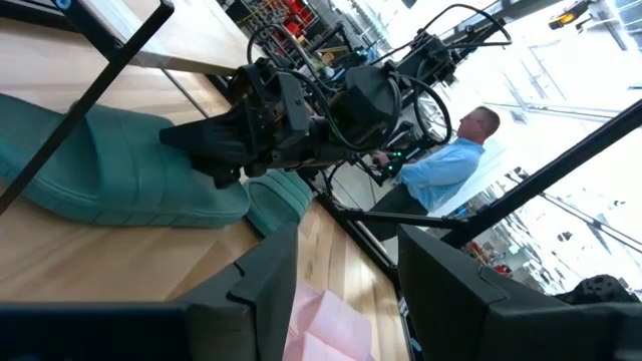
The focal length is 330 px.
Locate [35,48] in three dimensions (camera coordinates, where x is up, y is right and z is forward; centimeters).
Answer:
(13.0, -27.9, 31.2)

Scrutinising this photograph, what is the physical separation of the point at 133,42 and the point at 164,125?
15.7 centimetres

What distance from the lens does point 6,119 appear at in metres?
0.21

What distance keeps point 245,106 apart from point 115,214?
139 mm

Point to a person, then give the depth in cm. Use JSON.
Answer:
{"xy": [441, 165], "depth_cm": 201.8}

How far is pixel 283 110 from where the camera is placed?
295mm

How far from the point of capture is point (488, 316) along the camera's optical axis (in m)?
0.06

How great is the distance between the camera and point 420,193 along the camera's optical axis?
206.0cm

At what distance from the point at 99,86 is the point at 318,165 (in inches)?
8.52

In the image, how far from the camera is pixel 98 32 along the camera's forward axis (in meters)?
0.16

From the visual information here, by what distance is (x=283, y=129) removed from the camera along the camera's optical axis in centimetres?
29.6

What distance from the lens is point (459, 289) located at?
6.7 centimetres

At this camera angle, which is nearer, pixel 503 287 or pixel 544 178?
pixel 503 287

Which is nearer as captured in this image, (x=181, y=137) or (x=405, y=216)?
(x=181, y=137)

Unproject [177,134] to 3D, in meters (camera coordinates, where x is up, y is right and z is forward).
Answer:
(0.043, -0.131, 0.289)

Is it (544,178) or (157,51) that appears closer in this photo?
(157,51)

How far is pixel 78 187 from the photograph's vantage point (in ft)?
0.74

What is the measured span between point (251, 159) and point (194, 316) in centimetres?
27.3
